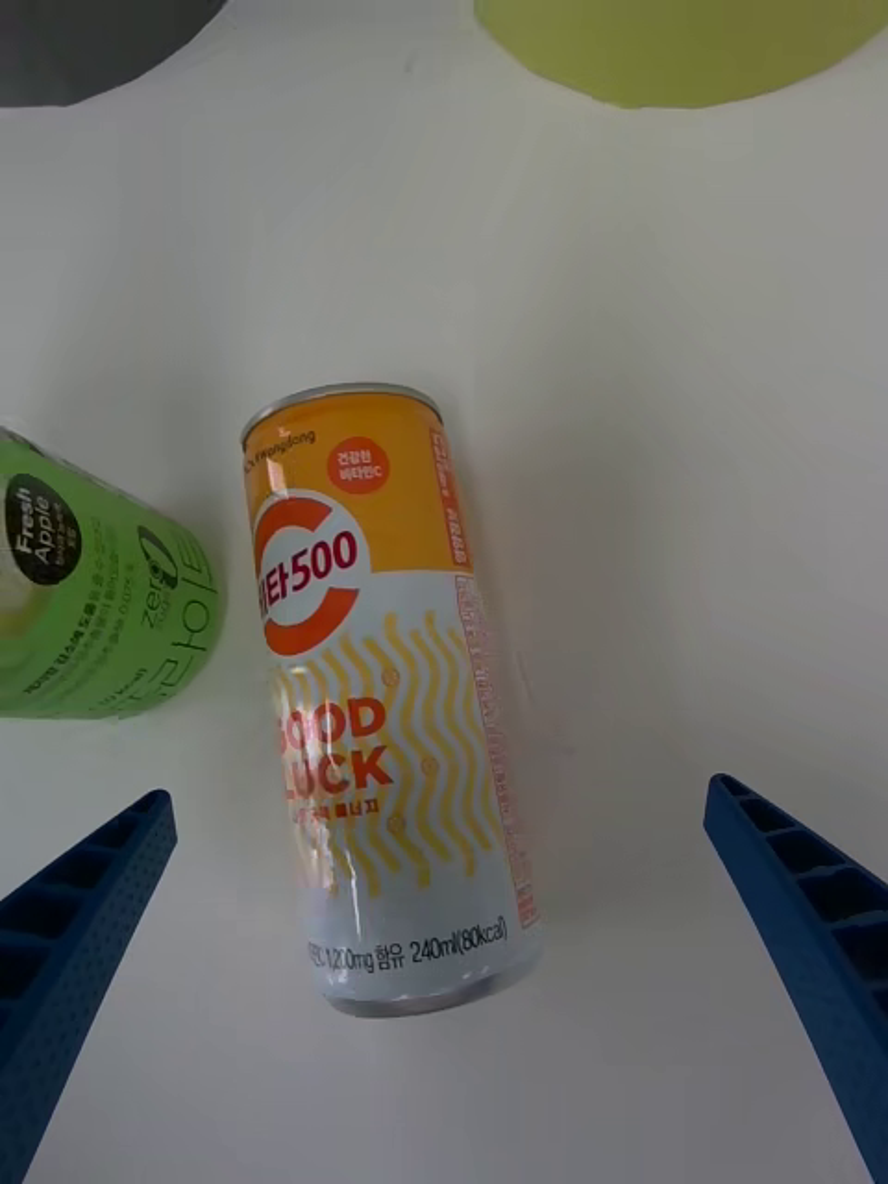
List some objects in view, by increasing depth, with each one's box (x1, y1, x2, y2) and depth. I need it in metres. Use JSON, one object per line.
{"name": "orange and white can", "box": [242, 385, 540, 1016], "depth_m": 0.143}
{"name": "green can", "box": [0, 429, 222, 718], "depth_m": 0.161}
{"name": "yellow-green round object", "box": [475, 0, 888, 107], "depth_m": 0.207}

